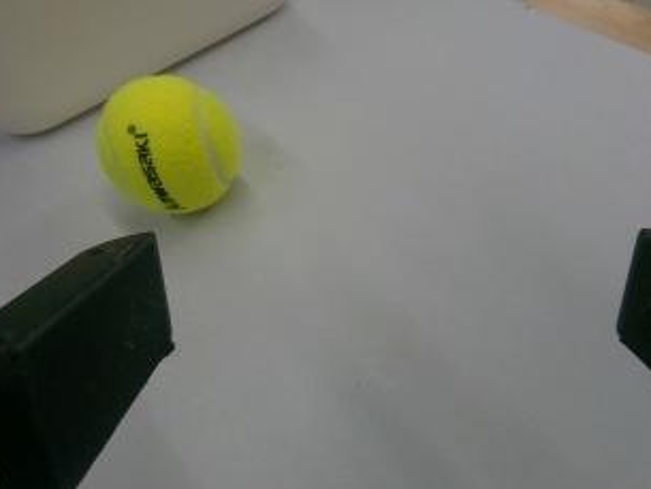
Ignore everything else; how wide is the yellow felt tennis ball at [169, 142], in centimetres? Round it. 6 centimetres.
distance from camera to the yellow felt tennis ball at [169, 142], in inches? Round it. 8 inches.
